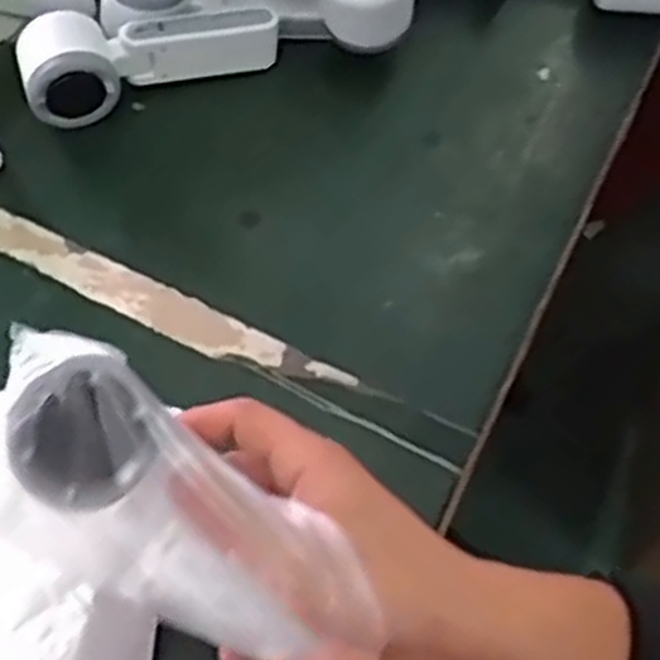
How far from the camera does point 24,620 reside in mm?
427

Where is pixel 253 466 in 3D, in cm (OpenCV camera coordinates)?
(-3.2, 5.5, 40.8)

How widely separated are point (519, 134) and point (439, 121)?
55mm

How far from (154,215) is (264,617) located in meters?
0.294

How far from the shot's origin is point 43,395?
0.363 meters

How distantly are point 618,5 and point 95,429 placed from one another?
0.503 metres

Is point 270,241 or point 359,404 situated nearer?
point 359,404

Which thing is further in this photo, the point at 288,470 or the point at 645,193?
the point at 645,193

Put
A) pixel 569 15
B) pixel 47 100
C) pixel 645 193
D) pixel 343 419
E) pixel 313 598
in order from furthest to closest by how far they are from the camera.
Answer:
pixel 645 193 → pixel 569 15 → pixel 47 100 → pixel 343 419 → pixel 313 598

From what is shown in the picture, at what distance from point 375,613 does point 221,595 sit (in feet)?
0.190

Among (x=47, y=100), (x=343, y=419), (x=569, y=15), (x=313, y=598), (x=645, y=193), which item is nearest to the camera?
(x=313, y=598)

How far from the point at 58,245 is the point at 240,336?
12.6 centimetres

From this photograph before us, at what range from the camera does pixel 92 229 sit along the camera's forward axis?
23.36 inches

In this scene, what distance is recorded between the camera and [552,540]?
124.8 centimetres

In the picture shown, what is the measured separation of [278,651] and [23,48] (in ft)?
1.367

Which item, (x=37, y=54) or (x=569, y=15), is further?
(x=569, y=15)

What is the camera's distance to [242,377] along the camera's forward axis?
0.541m

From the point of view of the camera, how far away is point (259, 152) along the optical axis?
24.75 inches

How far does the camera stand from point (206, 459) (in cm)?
37.1

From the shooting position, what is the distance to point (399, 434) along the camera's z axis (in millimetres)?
528

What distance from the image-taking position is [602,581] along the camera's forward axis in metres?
0.400

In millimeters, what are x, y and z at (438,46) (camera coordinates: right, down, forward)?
(77, -203, 689)

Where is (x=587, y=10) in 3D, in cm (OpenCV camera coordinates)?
(18.4, -22.9, 69.6)
